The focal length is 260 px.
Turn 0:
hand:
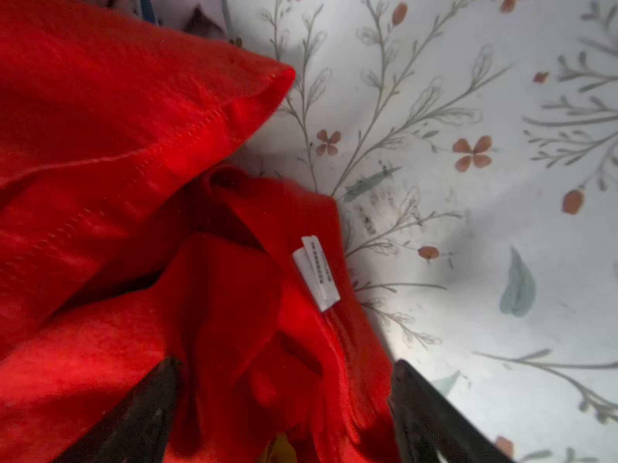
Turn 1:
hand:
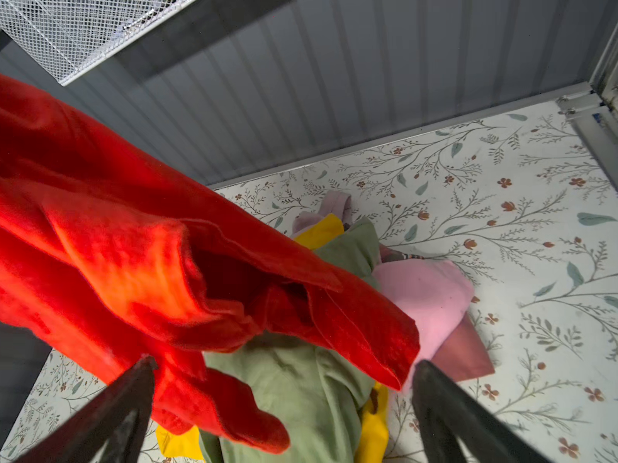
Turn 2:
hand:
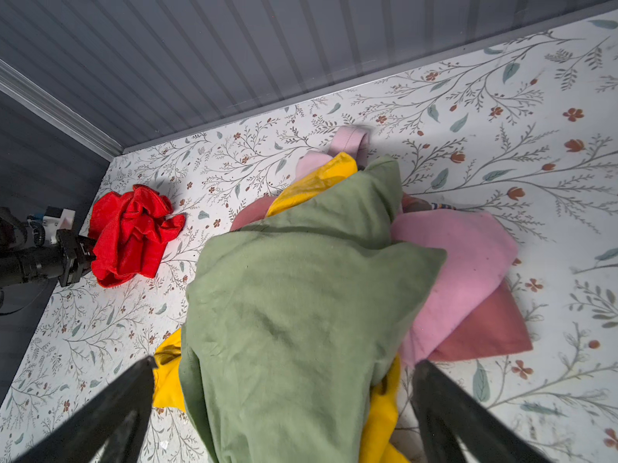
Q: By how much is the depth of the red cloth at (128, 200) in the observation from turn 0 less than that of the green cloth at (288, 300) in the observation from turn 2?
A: 0.114 metres.
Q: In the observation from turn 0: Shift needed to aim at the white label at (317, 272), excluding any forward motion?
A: 0.015 metres to the right, then 0.023 metres up.
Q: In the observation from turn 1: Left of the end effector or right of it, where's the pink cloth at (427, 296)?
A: Right.
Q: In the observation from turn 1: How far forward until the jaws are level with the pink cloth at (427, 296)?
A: Roughly 0.176 metres.
